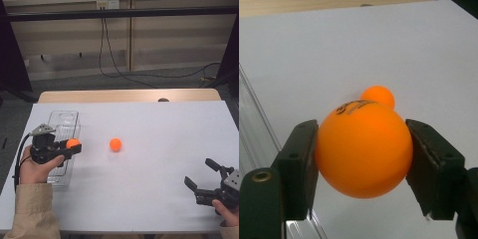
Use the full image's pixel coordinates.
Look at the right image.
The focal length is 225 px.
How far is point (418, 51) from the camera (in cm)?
38.4
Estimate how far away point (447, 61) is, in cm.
38.9
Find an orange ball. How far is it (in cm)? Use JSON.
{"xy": [363, 155], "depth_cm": 7.2}
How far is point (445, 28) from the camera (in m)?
0.46
